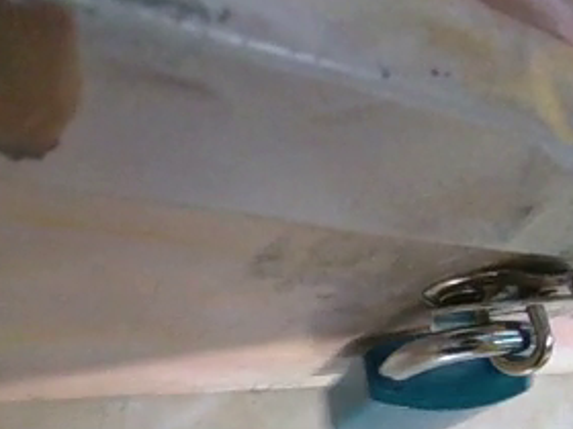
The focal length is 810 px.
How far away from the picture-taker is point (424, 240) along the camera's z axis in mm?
83

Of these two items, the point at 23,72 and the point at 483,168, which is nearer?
the point at 23,72

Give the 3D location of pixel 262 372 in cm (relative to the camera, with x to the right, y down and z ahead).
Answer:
(-0.4, 2.4, 12.4)

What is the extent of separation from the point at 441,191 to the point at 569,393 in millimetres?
141

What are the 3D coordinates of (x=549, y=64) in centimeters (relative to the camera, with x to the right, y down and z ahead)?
(2.3, -1.3, 7.0)

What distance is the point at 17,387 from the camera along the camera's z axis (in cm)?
10.5

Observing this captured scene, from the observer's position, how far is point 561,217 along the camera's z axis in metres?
0.084

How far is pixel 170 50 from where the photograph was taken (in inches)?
1.84

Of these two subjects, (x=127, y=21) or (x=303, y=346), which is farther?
(x=303, y=346)

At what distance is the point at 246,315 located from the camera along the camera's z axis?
0.310 feet

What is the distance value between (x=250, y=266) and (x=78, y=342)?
25mm

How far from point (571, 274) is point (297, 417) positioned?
6.1cm

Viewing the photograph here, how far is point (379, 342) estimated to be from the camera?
4.67 inches

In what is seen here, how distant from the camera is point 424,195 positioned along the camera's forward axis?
0.236 feet

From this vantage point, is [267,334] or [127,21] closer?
[127,21]

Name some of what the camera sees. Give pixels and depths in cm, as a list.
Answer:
- small blue padlock (432, 385): 11.5 cm
- pink box (230, 29): 4.8 cm

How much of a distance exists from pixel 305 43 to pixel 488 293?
59 millimetres

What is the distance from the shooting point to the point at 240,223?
70 millimetres
